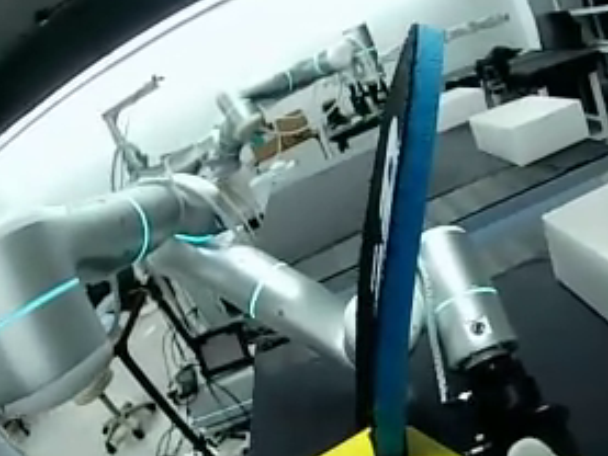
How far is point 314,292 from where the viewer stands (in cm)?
67.0

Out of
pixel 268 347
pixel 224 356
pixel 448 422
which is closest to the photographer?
pixel 448 422

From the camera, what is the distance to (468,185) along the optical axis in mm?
1465

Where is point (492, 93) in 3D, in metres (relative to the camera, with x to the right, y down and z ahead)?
(1.498, -1.134, 3.432)

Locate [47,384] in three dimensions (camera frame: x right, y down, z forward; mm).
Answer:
(-237, 132, 351)

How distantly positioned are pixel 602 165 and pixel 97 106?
4.768 m

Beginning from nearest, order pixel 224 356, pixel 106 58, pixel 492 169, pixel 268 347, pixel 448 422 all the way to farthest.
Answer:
pixel 448 422
pixel 268 347
pixel 492 169
pixel 224 356
pixel 106 58

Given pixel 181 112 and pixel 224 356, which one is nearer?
pixel 224 356

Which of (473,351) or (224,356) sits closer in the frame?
(473,351)

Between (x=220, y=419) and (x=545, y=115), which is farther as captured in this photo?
(x=220, y=419)

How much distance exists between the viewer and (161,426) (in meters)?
2.461

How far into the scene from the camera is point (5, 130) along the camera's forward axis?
4.490 m

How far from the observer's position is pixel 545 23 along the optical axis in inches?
146.58

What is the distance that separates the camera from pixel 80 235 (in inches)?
17.93

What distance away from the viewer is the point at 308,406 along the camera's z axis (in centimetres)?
83.6

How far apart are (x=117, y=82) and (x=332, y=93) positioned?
7.596 feet

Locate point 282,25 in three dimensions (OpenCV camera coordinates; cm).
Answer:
(-28.6, -202.3, 431.2)

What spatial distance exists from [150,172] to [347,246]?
923mm

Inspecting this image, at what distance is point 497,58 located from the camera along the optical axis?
12.563 feet

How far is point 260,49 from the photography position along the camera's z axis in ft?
14.328

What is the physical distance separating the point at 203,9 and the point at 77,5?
4.910 feet

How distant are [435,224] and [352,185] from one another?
83.3 centimetres

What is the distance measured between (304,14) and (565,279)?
420.9cm
